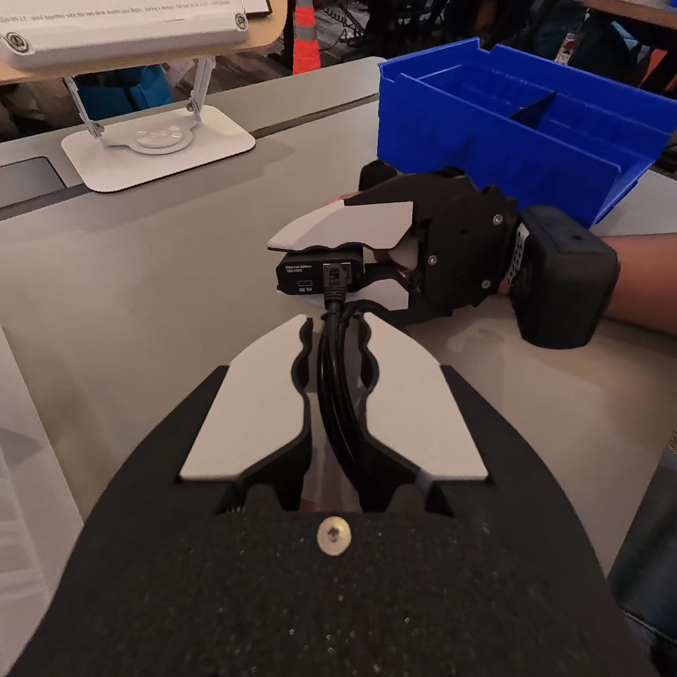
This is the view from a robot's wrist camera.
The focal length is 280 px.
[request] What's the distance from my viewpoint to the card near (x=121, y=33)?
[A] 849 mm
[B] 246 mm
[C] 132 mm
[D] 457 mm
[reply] B
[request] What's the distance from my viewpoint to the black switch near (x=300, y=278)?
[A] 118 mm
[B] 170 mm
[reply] B
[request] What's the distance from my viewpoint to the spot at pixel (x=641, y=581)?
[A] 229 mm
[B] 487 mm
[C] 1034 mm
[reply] A
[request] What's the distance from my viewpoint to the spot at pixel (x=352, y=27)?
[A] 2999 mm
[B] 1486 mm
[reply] A
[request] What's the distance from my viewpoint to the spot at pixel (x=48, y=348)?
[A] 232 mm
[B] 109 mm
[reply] A
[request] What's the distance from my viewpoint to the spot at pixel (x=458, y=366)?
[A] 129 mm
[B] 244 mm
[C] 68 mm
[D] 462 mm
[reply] B
